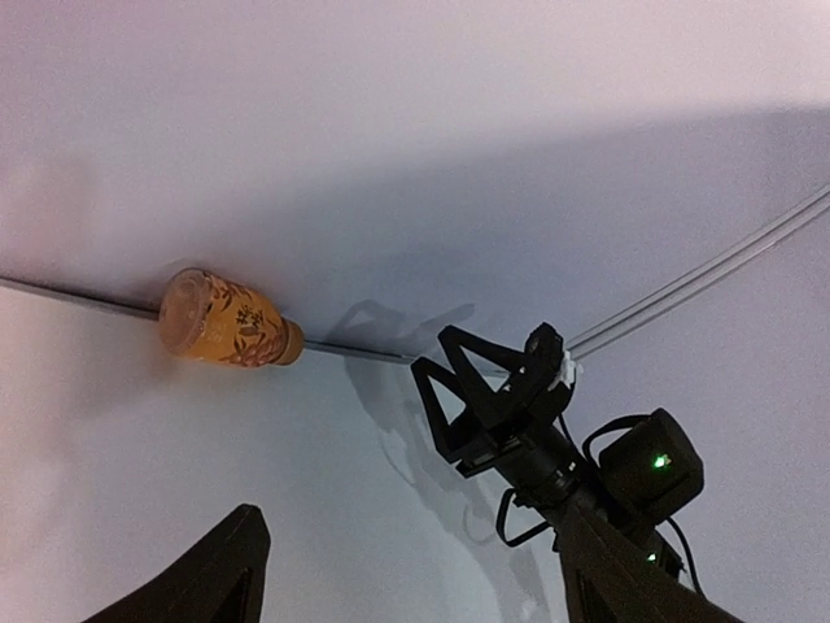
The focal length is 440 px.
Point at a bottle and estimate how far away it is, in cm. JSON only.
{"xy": [217, 321], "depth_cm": 27.2}
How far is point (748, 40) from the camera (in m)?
0.206
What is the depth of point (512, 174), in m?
0.292
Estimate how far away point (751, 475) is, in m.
0.473
